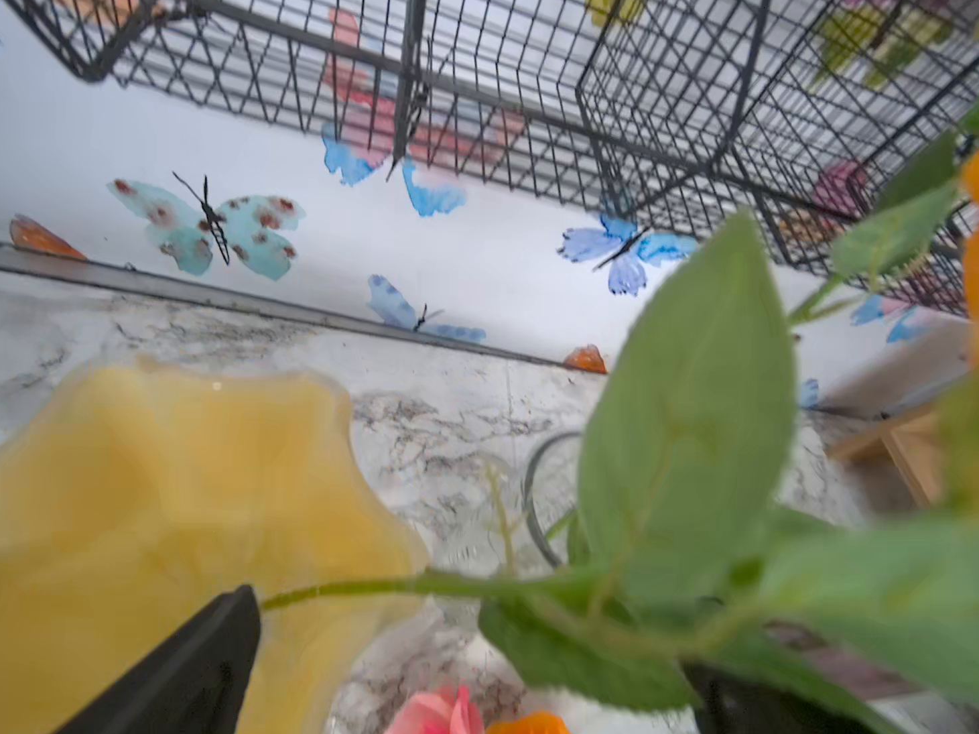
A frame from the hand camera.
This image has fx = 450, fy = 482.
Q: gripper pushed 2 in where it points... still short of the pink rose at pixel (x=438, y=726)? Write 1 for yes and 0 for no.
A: 1
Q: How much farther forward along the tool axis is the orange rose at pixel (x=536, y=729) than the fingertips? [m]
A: 0.108
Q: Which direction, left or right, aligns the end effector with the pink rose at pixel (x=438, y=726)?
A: left
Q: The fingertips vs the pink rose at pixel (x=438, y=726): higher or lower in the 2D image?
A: higher
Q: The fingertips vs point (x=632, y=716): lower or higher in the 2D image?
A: higher
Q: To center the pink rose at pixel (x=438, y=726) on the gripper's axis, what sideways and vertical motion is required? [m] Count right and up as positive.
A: -0.015, -0.208
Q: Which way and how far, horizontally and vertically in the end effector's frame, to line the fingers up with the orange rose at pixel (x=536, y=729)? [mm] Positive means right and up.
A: 50, -265
